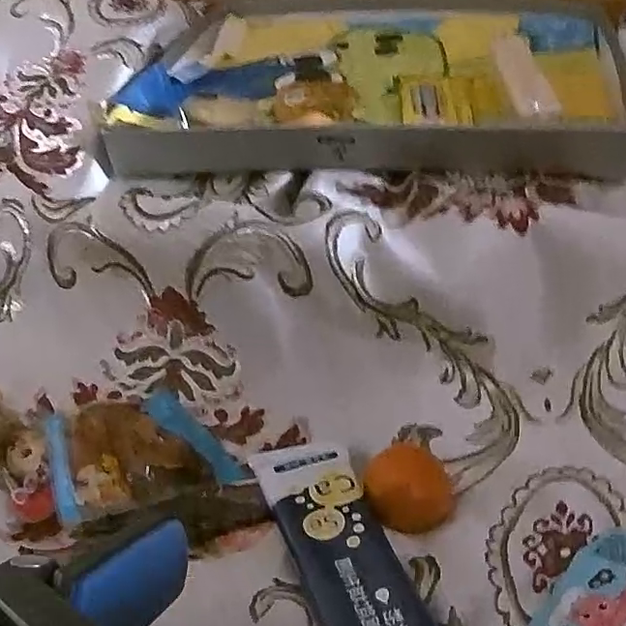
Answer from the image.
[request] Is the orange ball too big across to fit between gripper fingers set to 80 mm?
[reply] No.
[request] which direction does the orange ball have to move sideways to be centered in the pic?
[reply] Left.
